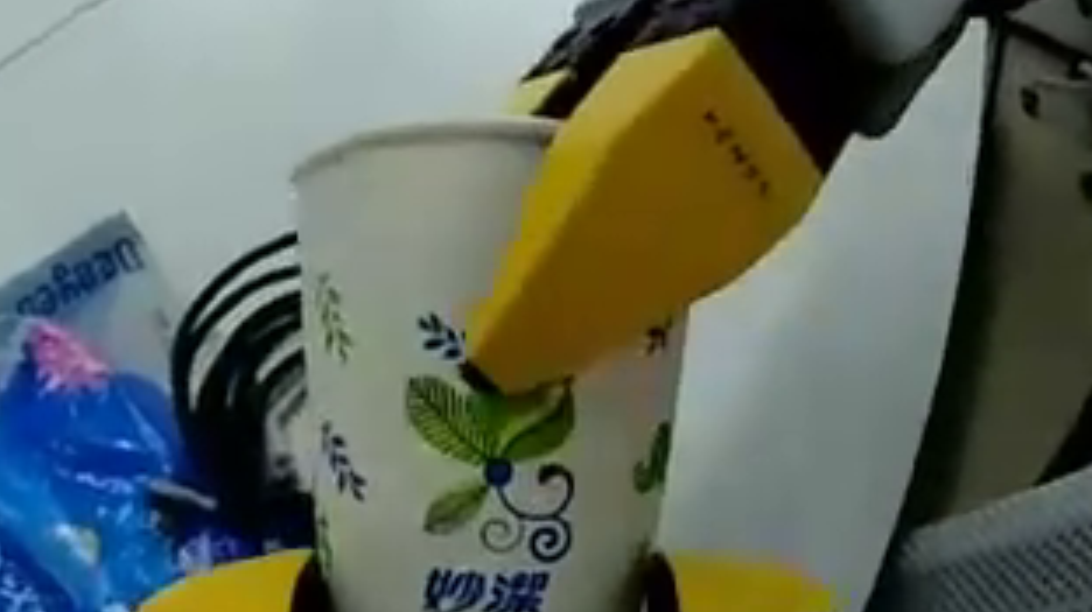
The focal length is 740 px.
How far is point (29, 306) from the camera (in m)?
0.25
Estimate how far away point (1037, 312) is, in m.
1.29
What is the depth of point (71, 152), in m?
0.35
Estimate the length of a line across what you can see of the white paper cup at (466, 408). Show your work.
Actual size ≈ 5.4 cm
Endpoints: (311, 417), (675, 397)
Apparent size = √((675 − 311)² + (417 − 397)²) = 365 px
